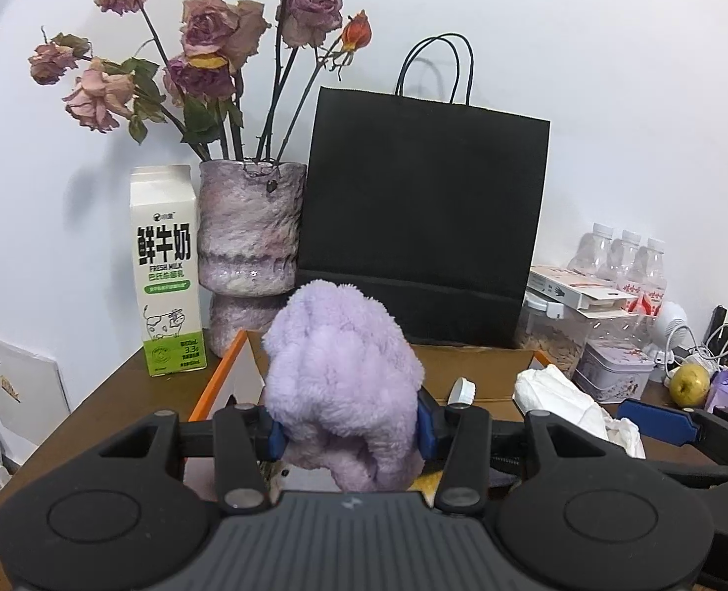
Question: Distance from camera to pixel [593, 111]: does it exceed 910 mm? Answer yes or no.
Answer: No

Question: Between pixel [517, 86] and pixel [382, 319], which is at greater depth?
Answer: pixel [517, 86]

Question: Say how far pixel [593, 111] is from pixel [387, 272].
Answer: It's about 402 mm.

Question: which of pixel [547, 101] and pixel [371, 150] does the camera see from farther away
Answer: Pixel [547, 101].

